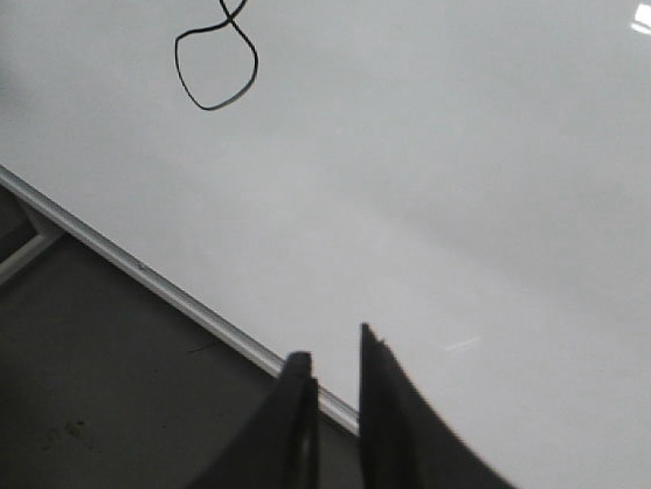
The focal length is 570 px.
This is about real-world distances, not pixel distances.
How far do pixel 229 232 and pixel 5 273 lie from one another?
3.240 feet

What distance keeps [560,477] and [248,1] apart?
0.361 metres

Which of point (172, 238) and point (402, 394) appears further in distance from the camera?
point (172, 238)

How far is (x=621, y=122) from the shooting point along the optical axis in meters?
0.286

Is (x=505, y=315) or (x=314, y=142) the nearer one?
(x=505, y=315)

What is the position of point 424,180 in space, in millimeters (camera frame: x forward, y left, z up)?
(346, -60, 38)

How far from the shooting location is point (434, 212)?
349 millimetres

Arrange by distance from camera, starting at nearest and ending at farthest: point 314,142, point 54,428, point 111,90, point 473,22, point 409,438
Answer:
point 409,438 < point 473,22 < point 314,142 < point 111,90 < point 54,428

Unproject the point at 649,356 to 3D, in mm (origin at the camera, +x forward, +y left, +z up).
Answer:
(310, -173, -60)

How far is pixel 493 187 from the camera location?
0.326 m

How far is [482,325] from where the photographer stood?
354mm

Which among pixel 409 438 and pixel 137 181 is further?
pixel 137 181

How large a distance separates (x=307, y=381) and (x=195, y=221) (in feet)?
1.214

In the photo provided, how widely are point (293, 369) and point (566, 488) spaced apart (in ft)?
1.069

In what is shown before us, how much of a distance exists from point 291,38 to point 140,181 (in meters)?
0.182

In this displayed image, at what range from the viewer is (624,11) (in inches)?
10.76

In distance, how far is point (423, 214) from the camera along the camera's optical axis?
35.3 cm

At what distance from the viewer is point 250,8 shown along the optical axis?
377 millimetres

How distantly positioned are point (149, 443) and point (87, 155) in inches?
30.71

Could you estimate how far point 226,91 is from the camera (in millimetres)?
404

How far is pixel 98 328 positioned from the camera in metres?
1.221

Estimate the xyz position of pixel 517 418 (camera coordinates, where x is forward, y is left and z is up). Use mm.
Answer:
(363, -120, -108)

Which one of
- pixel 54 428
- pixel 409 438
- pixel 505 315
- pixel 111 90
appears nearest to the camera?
pixel 409 438
